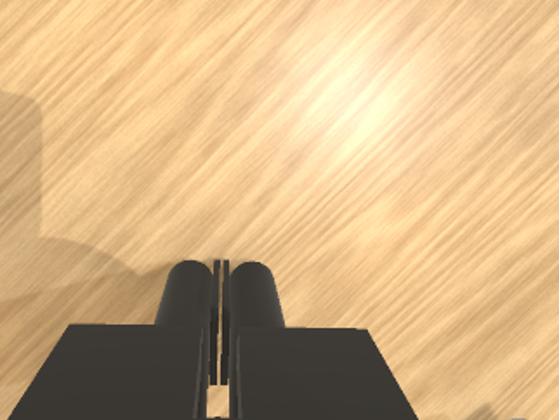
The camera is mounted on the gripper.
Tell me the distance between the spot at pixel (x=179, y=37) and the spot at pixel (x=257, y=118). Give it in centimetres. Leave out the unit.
2.8
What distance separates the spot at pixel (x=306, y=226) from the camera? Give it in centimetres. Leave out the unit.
15.4
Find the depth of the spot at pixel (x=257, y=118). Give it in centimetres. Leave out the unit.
14.8
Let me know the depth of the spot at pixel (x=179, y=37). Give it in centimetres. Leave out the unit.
14.2
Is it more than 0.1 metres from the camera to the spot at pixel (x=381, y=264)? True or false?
True.
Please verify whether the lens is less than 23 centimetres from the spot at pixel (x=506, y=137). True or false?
True.
